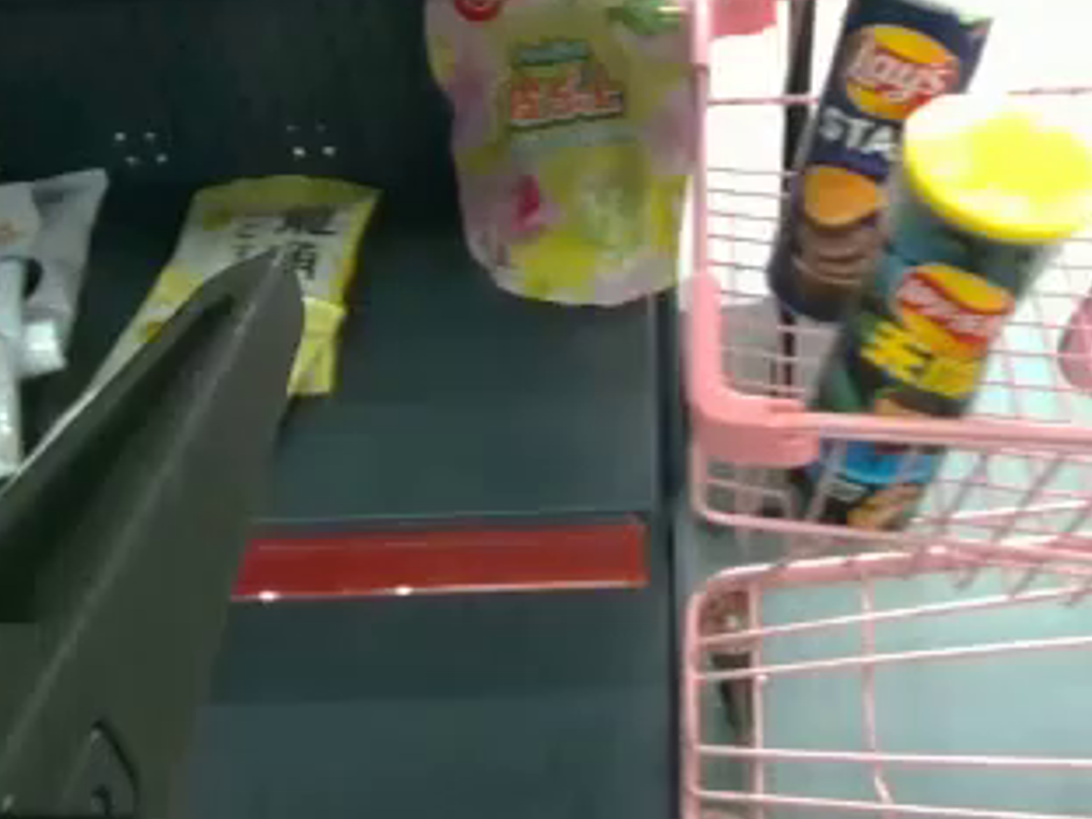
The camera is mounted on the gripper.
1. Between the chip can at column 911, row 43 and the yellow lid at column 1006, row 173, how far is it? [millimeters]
123 mm
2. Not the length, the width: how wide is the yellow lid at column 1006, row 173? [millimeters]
68 mm
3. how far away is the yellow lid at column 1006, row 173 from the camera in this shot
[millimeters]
390 mm
